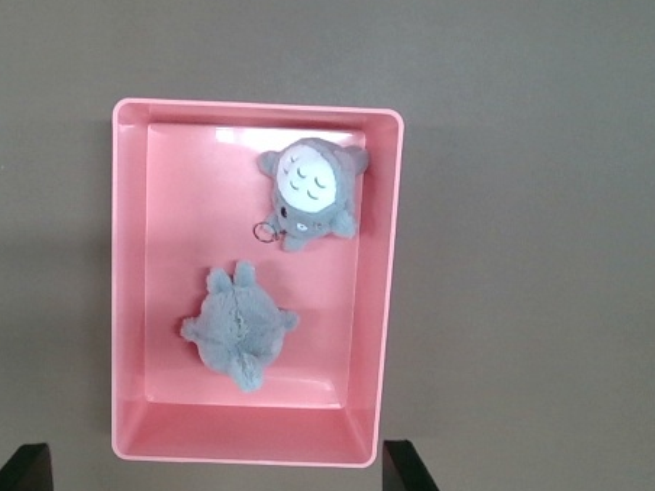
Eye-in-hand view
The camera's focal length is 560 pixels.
### How far the fingers are from the grey plush toy at (239,330)? Use a full sentence.
The distance from the fingertips to the grey plush toy at (239,330) is 14.1 inches.

### Relative to my fingertips, how far to the side is the pink bin at (190,193)? Use a full sentence.
The TCP must translate sideways to align with the pink bin at (190,193), by 2.0 inches to the left.

### Looking at the wrist camera feed, what's the up/down separation between the pink bin at (190,193) and the gripper's pointing line? Use a full sentence.
In the eye-in-hand camera, the up/down gap between the gripper's aim and the pink bin at (190,193) is 2.6 inches up.

